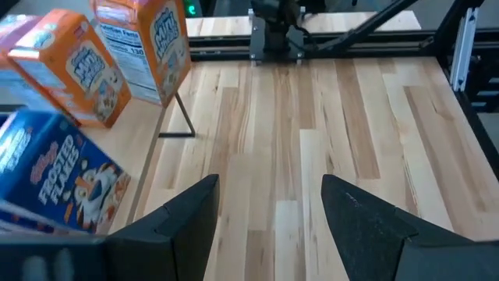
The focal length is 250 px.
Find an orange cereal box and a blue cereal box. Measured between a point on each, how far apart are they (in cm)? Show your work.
Orange cereal box: pixel (143, 23), depth: about 20.6 cm
Blue cereal box: pixel (65, 182), depth: about 20.7 cm
Offset in the image plane: about 14.6 cm
Depth offset = 20.7 - 20.6 = 0.1 cm
Distance = sqrt(offset in the image plane^2 + depth offset^2) = sqrt(14.6^2 + 0.1^2) = 14.6 cm
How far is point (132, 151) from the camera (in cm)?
31.8
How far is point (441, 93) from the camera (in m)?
0.517
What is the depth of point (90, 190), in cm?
23.5
